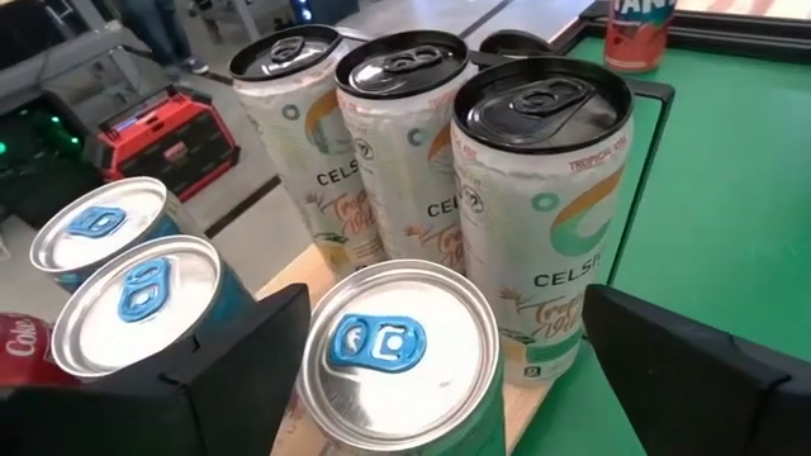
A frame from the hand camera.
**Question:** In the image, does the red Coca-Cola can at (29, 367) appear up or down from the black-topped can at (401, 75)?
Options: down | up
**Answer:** down

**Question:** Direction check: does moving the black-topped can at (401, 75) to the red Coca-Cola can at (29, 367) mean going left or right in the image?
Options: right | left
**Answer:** left

